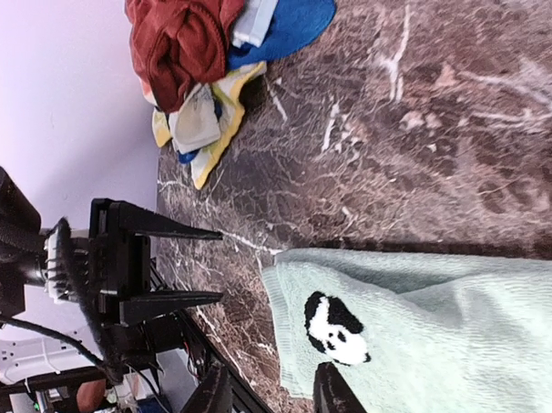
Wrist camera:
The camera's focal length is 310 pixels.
Question: What's the left-right, up-down, front-back correction to get the jaws on the blue towel at (299, 22)? I need it in centimeters. Round it. Answer in a sentence.
Answer: Measured from the fingertips in the gripper frame, the blue towel at (299, 22) lies 2 cm right, 14 cm up and 22 cm forward.

Question: gripper pushed 1 cm where it points... still short of the pale mint-green towel at (454, 343)? Reply YES or NO.
Answer: YES

Question: Determine the left-right offset of the pale mint-green towel at (454, 343) from the fingertips. I need it in centimeters. Round it. Answer in a sentence.
Answer: Relative to the jaws, the side-to-side position of the pale mint-green towel at (454, 343) is 9 cm right.

